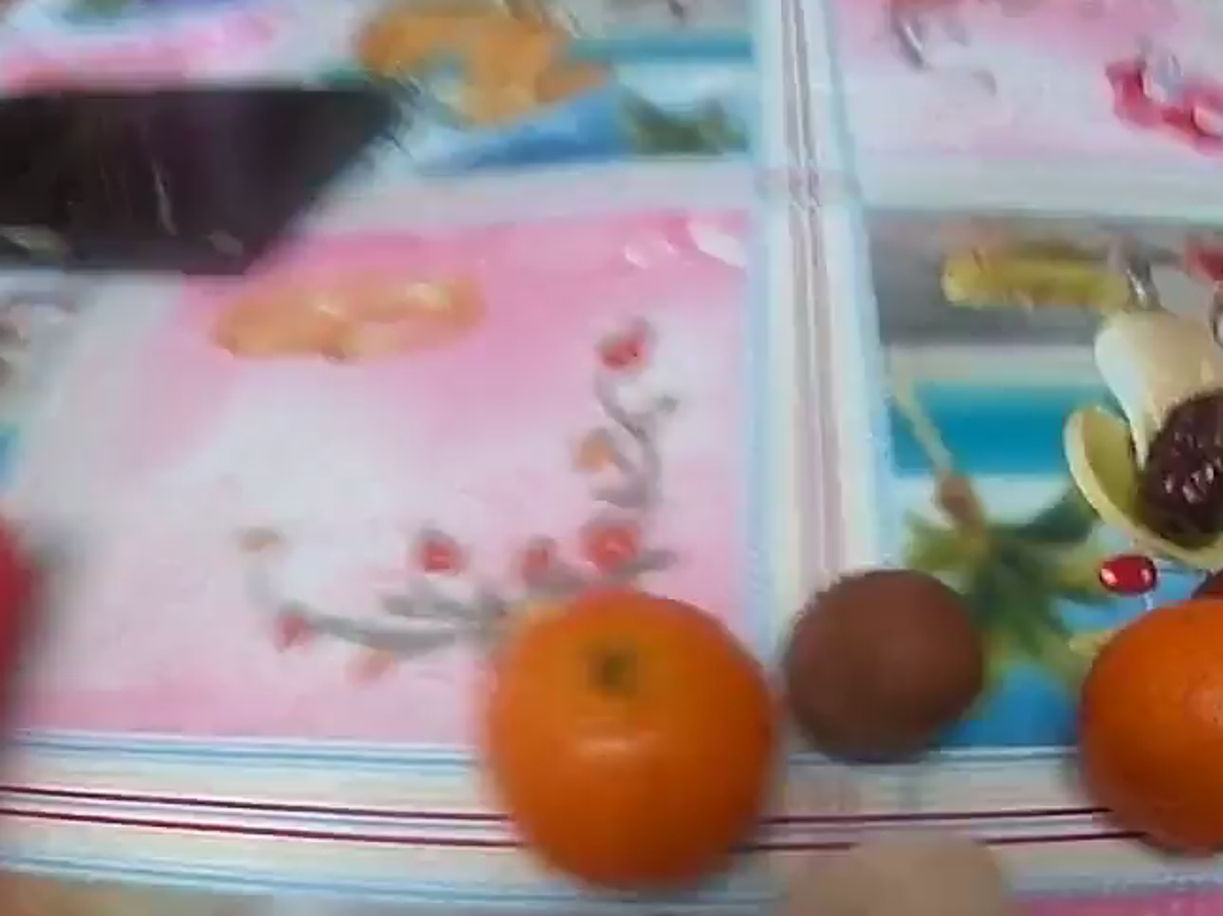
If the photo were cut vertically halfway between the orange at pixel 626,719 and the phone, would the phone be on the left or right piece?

left

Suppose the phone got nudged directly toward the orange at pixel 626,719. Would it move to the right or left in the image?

right

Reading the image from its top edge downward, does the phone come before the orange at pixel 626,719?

yes

